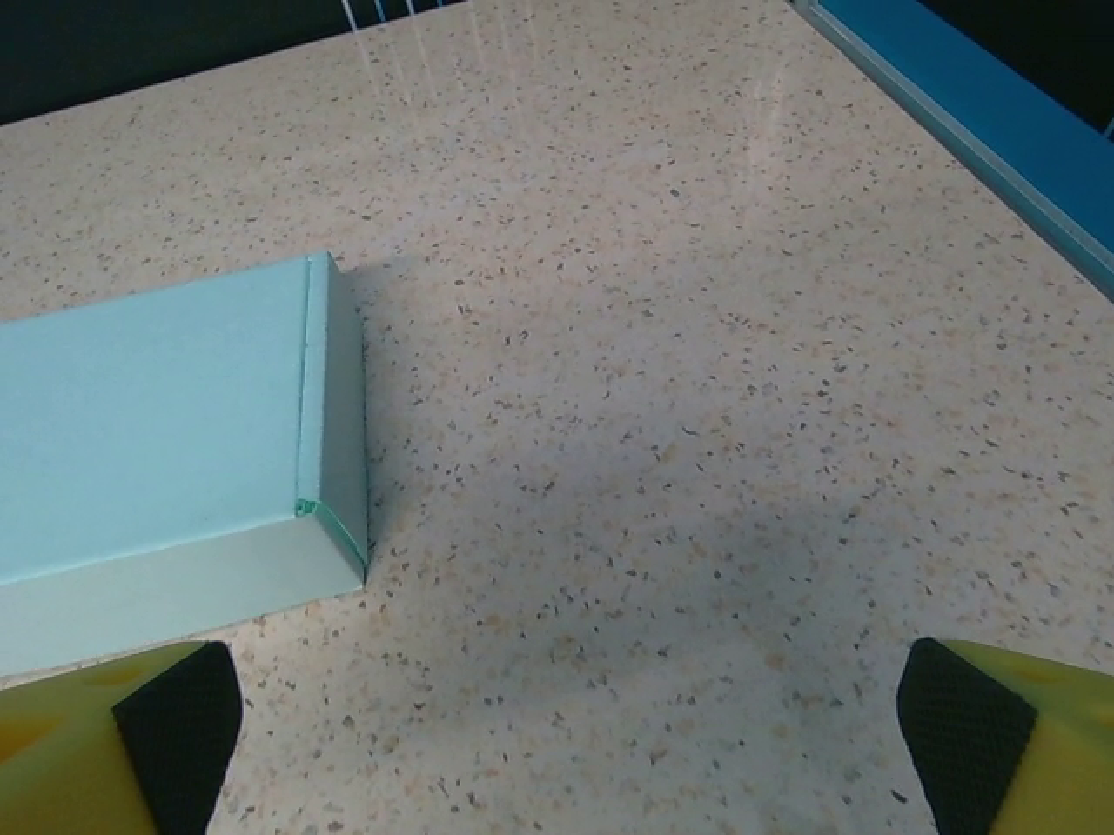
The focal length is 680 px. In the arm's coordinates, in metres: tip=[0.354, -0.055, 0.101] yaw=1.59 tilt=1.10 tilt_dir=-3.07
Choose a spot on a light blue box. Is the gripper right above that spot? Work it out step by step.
Light blue box: pixel (183, 460)
Going straight down, the gripper lands at: (613, 784)
Error right in the picture ≈ -0.111 m
Error up in the picture ≈ 0.075 m
Picture right, in the arm's axes = (cos(yaw), sin(yaw)) = (cos(1.59), sin(1.59)) = (-0.019, 1.000)
Picture up, in the arm's axes = (-sin(yaw), cos(yaw)) = (-1.000, -0.019)
Move = error right × picture right + error up × picture up = -0.111 × (-0.019, 1.000) + 0.075 × (-1.000, -0.019) = (-0.073, -0.112) m
Goal = tip + move = (0.354, -0.055) + (-0.073, -0.112) = (0.281, -0.167) m
Distance to move = √((-0.073)² + (-0.112)²) = 0.134 m
Lined up (within 0.02 m)? 0.134 ≥ 0.02, so no
